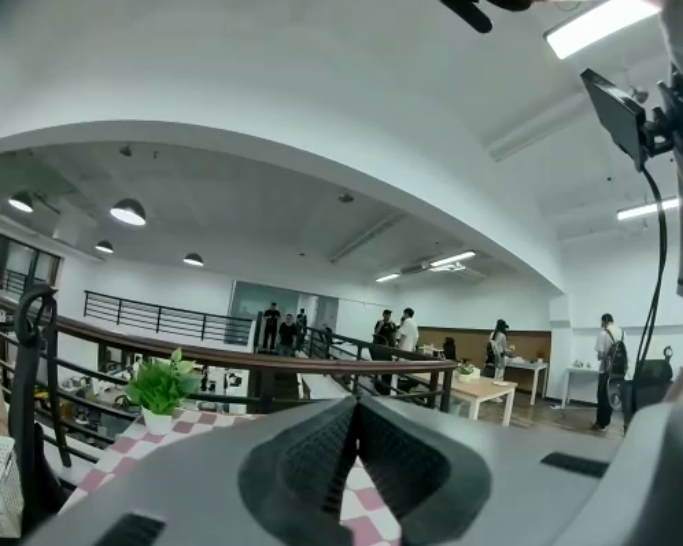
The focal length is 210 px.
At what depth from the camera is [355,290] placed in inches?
250.73

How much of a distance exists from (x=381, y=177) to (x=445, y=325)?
5007 mm

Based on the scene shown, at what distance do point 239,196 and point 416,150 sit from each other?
365.4 centimetres

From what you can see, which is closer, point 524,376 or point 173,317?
point 524,376

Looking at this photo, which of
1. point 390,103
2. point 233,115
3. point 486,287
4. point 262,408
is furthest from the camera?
point 486,287

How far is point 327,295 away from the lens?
6.231 metres

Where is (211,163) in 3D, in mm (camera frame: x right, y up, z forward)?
(-2179, 1874, 3045)

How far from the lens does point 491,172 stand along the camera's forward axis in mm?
2018

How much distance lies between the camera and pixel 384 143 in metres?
1.408

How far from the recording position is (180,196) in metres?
3.856

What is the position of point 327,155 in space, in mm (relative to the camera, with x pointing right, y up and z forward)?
(-90, 707, 1176)

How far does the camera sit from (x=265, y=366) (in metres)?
0.917

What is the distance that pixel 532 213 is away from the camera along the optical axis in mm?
2395

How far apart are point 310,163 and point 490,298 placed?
4953 millimetres

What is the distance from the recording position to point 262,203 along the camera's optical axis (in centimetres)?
417.4

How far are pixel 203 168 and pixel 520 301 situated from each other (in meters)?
6.746

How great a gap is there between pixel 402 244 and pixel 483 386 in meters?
3.961

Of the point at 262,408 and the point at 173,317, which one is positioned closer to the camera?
the point at 262,408

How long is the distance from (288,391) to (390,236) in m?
4.588

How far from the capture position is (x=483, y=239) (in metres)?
1.738

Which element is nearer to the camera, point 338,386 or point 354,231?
point 338,386

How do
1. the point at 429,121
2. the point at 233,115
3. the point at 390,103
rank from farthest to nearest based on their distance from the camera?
1. the point at 429,121
2. the point at 390,103
3. the point at 233,115

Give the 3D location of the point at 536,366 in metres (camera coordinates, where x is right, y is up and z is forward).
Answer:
(3.617, -1.657, 2.666)
